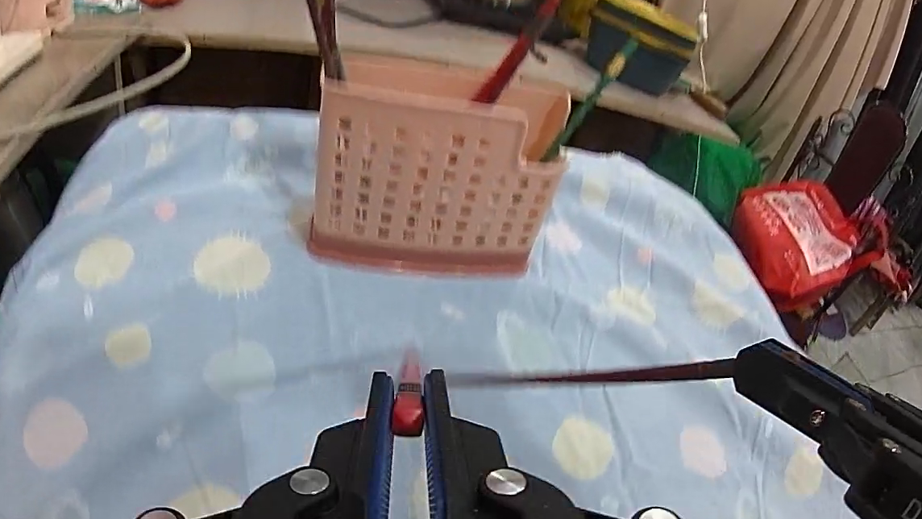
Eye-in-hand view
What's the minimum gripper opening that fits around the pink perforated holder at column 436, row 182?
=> Around 18 centimetres
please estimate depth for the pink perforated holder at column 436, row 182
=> Around 34 centimetres
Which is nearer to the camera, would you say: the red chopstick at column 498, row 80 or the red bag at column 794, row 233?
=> The red chopstick
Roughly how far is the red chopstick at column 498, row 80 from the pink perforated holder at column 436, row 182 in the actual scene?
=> Around 9 centimetres
